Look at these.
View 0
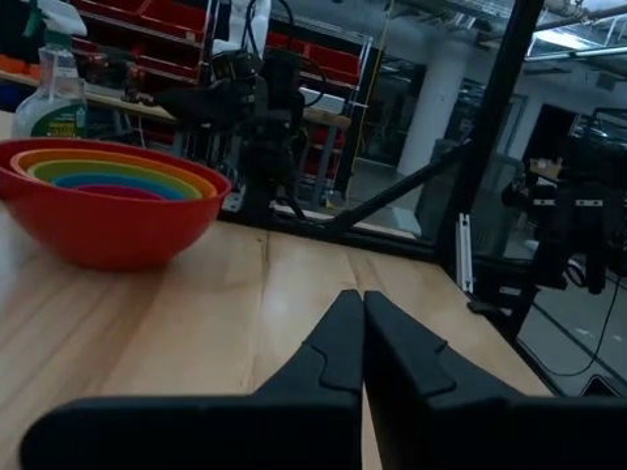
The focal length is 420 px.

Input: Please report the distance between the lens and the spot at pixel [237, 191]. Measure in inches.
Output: 29.9
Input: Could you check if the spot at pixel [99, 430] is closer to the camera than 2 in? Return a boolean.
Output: true
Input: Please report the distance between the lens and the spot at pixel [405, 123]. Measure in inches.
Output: 208.8
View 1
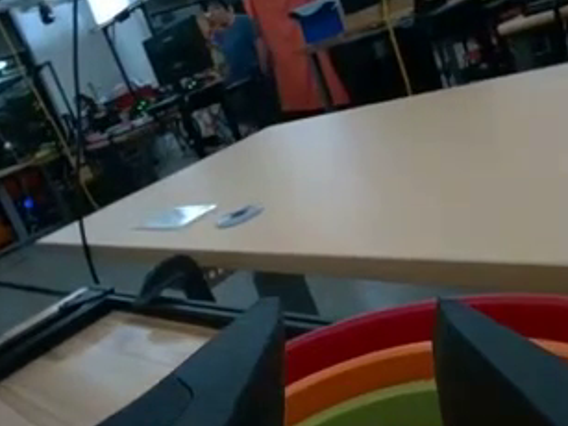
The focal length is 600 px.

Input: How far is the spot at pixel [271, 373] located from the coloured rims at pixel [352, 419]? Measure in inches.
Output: 7.3
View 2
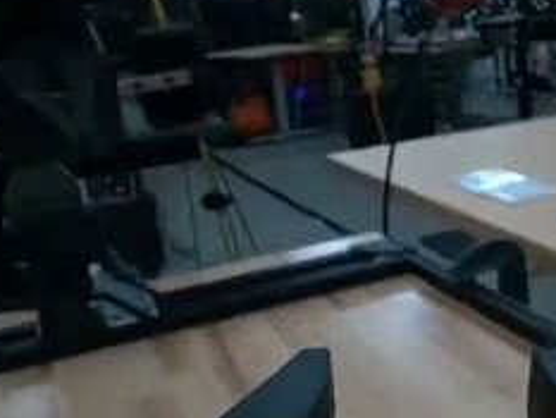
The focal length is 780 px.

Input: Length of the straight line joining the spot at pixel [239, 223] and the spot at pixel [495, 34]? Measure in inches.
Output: 144.6
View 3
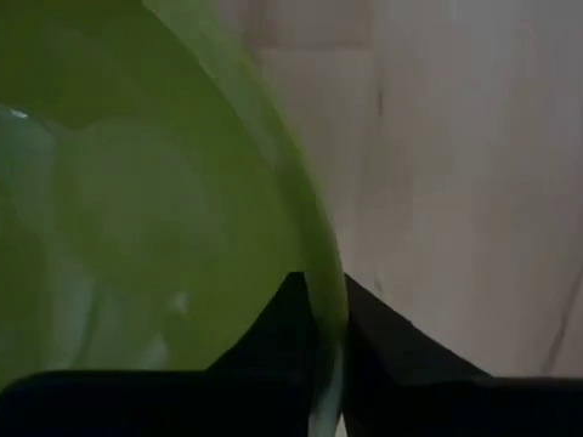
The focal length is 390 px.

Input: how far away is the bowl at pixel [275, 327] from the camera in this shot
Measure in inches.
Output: 2.8
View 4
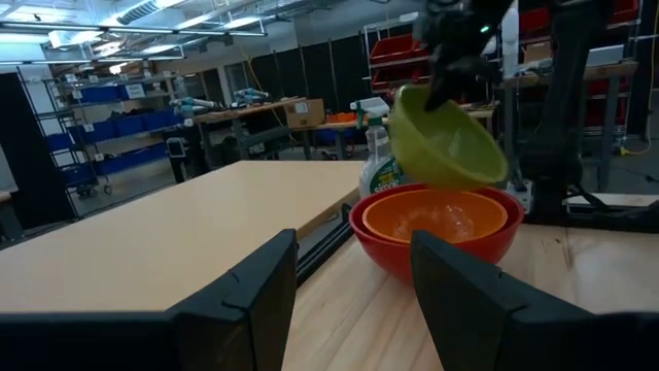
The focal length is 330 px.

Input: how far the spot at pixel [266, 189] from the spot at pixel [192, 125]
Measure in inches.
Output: 111.7
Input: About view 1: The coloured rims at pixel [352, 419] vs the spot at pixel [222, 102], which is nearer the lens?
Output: coloured rims at pixel [352, 419]
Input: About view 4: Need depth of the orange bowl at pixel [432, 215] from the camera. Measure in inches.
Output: 23.8
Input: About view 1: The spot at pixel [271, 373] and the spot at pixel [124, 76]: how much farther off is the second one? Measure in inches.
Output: 201.7
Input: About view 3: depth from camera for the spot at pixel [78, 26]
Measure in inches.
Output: 4.3
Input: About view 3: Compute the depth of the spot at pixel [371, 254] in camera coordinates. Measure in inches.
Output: 6.3
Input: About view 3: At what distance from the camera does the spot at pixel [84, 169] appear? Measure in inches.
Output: 5.1
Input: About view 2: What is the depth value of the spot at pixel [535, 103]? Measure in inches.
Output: 190.1
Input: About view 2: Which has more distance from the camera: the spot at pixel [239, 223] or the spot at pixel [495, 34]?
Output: spot at pixel [495, 34]
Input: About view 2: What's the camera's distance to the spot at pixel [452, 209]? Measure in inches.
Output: 38.4
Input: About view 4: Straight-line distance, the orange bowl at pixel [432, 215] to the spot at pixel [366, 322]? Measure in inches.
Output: 9.3
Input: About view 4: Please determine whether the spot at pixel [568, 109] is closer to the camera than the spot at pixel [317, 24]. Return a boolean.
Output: true
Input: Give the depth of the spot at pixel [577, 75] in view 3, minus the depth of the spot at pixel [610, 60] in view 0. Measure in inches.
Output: -176.4
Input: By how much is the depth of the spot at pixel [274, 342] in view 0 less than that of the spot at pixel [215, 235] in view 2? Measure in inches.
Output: 46.9
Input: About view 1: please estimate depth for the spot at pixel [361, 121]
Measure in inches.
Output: 50.1
